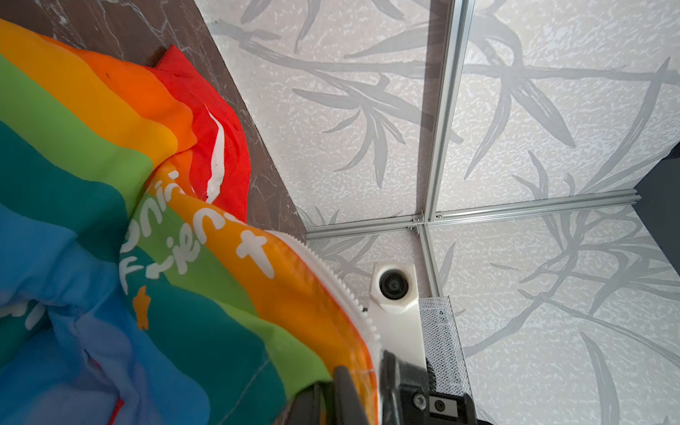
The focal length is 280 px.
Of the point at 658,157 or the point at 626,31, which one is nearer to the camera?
the point at 626,31

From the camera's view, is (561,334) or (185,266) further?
(561,334)

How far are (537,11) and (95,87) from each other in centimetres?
60.8

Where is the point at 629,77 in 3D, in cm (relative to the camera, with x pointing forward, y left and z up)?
(57.1, -54.9, 24.0)

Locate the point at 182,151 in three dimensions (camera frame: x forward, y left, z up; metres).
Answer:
(0.257, 0.146, 0.052)

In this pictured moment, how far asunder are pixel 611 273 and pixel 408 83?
704 millimetres

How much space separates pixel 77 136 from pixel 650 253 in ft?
3.745

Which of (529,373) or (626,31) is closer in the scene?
(626,31)

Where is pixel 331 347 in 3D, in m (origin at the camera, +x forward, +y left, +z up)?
(0.099, 0.003, -0.045)

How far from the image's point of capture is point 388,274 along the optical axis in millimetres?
217

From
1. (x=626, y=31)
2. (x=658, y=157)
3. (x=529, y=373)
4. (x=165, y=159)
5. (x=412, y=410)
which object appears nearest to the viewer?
(x=412, y=410)

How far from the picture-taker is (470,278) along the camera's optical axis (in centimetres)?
80.7

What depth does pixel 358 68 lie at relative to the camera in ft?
1.766

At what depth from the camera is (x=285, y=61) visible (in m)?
0.517

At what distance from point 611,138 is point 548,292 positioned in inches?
14.67

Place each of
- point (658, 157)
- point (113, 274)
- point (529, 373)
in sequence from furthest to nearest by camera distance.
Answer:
1. point (658, 157)
2. point (529, 373)
3. point (113, 274)

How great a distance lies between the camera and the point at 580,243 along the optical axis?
31.82 inches

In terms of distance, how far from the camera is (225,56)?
500 millimetres

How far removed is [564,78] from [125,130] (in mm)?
719

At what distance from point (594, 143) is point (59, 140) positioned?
0.945m

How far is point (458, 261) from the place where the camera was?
2.743 ft

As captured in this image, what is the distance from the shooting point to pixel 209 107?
0.306 m

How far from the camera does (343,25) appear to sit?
0.479 metres
